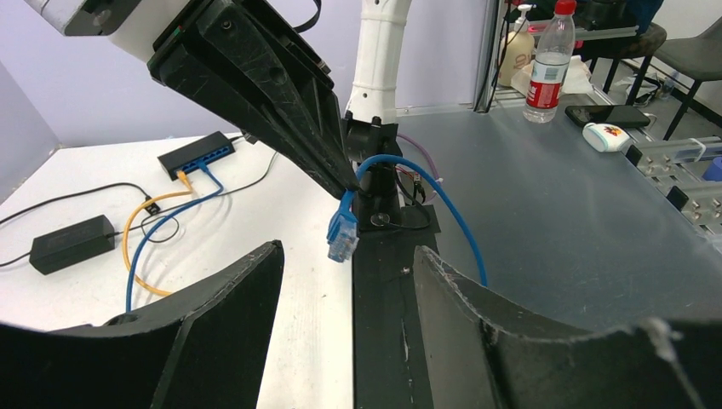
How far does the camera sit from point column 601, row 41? That's 129.2 centimetres.
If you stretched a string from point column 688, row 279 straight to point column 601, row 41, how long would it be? Around 114.8 centimetres, point to point.
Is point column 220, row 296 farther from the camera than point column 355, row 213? No
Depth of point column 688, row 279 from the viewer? I'd estimate 47.8 centimetres.
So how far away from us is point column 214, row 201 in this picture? That's 67.4 centimetres.
